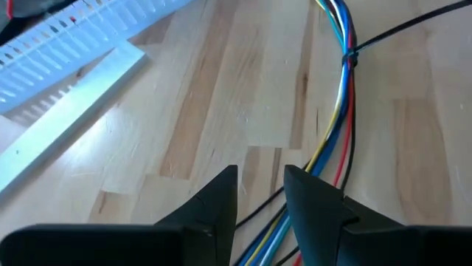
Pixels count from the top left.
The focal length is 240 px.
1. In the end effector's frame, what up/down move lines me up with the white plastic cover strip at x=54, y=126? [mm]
26 down
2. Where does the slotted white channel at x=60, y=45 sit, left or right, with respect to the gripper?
left
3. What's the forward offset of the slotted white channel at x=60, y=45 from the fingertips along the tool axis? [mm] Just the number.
207
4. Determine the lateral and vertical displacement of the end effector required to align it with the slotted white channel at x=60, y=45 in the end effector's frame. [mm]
225 left and 60 up
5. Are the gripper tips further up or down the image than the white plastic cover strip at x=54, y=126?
down
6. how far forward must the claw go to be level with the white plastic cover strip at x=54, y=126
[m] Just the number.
0.154
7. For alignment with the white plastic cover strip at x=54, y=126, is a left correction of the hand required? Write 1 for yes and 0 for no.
1
